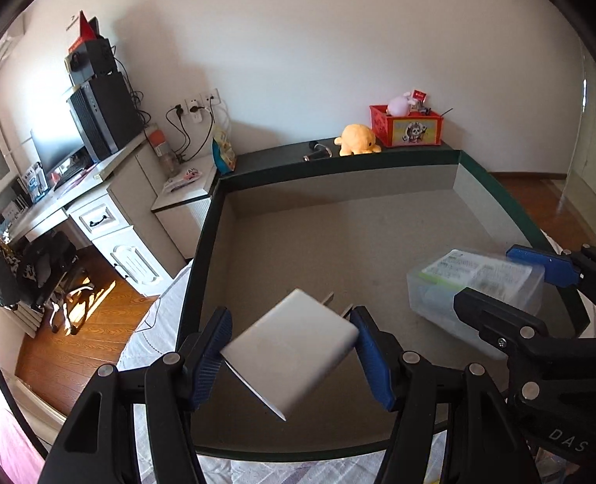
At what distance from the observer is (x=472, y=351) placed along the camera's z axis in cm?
12.7

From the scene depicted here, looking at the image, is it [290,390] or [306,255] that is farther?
[306,255]

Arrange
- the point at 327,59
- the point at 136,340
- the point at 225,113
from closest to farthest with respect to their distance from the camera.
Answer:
the point at 136,340 < the point at 327,59 < the point at 225,113

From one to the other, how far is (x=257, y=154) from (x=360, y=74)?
2.211 ft

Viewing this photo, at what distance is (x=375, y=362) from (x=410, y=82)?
4.561ft

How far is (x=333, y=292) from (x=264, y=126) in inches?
44.60

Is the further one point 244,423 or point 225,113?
point 225,113

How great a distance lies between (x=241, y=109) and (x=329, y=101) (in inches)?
17.10

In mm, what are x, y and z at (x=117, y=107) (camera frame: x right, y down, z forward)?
(-785, -607, 703)

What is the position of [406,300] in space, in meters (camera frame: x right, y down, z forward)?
(0.085, 0.045, 0.169)

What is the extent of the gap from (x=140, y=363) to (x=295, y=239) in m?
0.191

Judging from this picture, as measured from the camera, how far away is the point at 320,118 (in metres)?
1.105

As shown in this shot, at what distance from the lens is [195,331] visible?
0.432 ft

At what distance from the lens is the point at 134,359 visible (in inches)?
6.32

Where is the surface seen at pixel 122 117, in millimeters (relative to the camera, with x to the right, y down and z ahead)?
(-779, -574, 752)

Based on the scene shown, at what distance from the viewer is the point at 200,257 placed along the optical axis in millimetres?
166

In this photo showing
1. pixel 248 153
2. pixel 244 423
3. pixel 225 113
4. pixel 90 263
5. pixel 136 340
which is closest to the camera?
pixel 244 423

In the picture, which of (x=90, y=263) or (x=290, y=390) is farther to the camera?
(x=90, y=263)

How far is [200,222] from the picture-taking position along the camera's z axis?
1009 mm

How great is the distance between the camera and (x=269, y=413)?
127 millimetres

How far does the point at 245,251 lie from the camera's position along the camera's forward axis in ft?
0.751

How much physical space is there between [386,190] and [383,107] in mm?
1074

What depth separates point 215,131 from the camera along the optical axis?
972 mm
